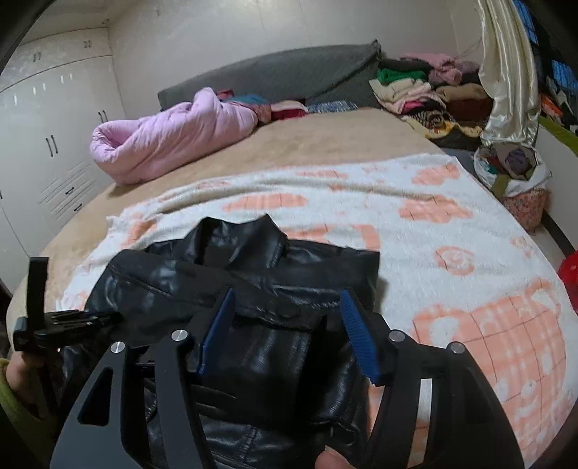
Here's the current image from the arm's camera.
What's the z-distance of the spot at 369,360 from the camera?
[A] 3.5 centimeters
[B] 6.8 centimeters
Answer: B
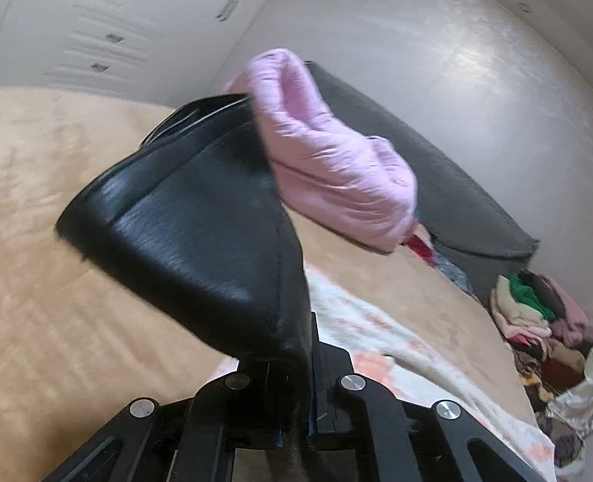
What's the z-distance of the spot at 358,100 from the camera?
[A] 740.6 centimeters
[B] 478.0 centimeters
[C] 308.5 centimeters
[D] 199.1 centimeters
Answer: D
